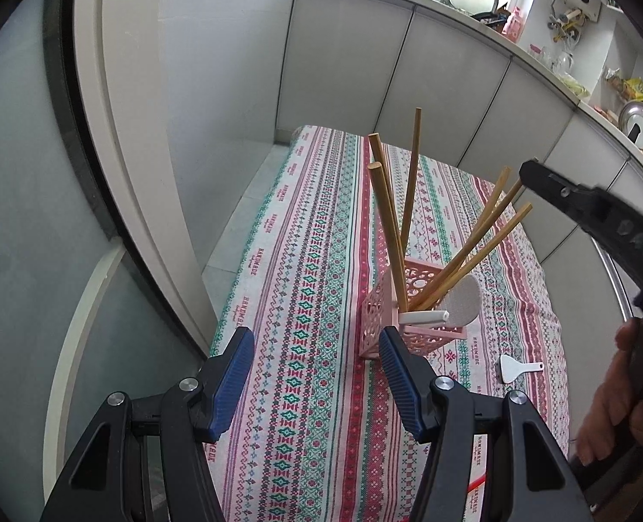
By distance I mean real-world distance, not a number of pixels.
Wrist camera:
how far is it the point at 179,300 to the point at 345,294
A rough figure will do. About 8 in.
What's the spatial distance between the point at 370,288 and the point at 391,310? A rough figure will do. About 5 in.
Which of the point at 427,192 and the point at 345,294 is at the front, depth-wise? The point at 345,294.
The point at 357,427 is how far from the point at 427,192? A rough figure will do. About 18 in.
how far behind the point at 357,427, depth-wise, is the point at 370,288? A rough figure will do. About 4 in.
